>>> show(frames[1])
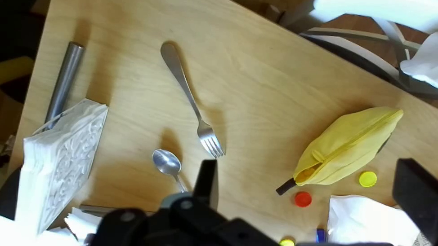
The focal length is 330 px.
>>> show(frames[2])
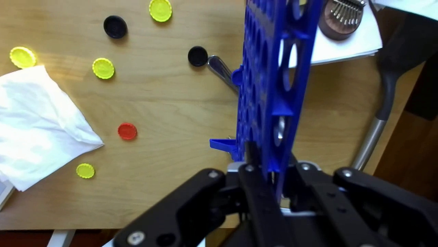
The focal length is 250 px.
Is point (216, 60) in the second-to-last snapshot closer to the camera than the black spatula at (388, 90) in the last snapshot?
no
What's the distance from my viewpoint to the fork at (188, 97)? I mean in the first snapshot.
545 millimetres
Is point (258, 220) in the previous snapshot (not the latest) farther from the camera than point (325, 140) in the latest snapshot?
yes
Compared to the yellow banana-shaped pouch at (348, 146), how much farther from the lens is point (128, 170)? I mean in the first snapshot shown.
90 millimetres
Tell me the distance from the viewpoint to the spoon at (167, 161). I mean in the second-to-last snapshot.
578 millimetres
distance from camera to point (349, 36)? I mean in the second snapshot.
342 millimetres
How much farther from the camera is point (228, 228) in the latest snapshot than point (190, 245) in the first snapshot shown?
481 millimetres
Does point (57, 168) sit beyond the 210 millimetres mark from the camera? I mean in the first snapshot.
yes
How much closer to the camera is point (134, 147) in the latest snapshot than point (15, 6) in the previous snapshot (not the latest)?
773 millimetres
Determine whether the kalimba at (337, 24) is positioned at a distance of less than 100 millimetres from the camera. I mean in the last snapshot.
no
